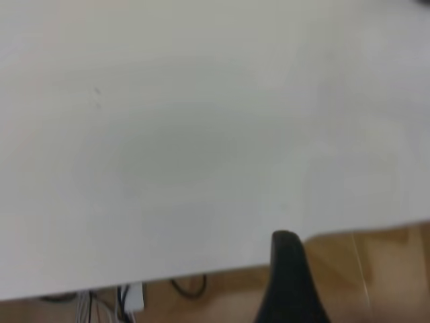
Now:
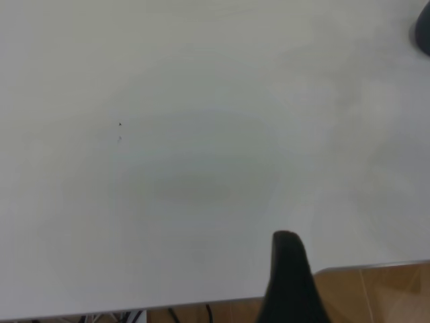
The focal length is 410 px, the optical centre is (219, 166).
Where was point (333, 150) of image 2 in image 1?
[326, 113]
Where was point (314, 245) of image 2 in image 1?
[308, 211]
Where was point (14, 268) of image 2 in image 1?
[6, 247]
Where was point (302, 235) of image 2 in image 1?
[295, 202]
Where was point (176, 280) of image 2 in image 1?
[171, 251]
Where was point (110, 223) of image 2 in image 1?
[101, 197]
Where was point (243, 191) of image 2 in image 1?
[235, 159]
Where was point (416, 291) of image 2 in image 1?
[404, 241]
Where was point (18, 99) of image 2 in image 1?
out of view
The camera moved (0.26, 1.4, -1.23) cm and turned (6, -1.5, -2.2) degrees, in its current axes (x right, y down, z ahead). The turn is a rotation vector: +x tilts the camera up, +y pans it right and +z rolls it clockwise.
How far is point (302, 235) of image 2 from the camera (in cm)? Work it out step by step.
Same point in image 1: (295, 202)
Lens distortion: small
Without the rotation = (295, 202) rotated by (-6, 1.5, 2.2) degrees = (305, 249)
Disparity in y = 249 - 235 = 14 px
Pixels from centre = 249 - 166 = 83 px
Depth = (focal length · move down - pixels from centre · move ahead) / disparity = (410 · 1.4 - 83 · (-1.23)) / 14 = (574 - (-102.09)) / 14 = 676.09 / 14 = 48.3 cm
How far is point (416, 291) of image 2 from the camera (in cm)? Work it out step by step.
Same point in image 1: (404, 241)
Lens distortion: small
Without the rotation = (404, 241) rotated by (-6, 1.5, 2.2) degrees = (418, 295)
Disparity in y = 295 - 291 = 4 px, too small to triangulate
Estimated depth ≈ 142.5 cm
